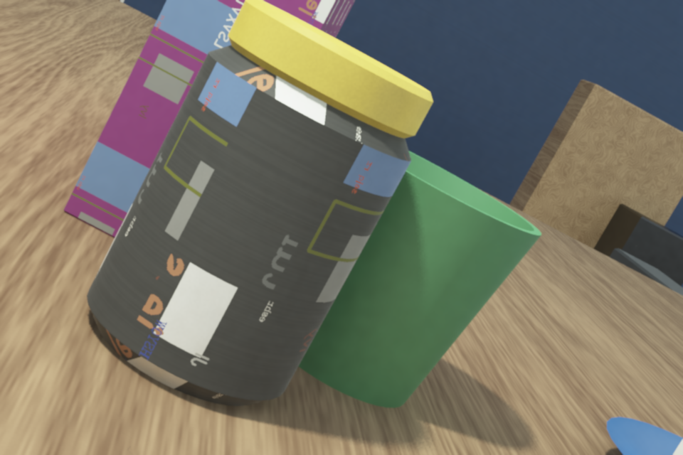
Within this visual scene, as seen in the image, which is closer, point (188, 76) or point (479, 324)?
point (188, 76)

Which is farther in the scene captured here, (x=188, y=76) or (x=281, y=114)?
(x=188, y=76)

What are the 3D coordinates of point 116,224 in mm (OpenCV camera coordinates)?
(-85, -1, 409)

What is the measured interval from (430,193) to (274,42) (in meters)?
0.09

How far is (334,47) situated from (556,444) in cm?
23.7

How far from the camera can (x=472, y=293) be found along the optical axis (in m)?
0.37

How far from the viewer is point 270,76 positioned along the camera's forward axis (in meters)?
0.29

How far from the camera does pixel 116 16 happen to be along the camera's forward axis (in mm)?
1141

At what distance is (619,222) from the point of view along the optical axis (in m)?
2.49

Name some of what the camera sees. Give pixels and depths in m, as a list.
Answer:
- jar (255, 209): 0.290 m

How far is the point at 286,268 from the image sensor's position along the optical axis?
0.30 m

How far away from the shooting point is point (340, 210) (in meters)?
0.30

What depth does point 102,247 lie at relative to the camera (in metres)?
0.39

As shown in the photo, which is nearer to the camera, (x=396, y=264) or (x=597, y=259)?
(x=396, y=264)

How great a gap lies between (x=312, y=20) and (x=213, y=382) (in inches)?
5.99

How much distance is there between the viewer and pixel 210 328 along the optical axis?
0.973 ft

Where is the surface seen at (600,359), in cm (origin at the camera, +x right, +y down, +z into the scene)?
(16.7, 8.5, 69.7)

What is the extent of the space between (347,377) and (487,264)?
6.2 cm
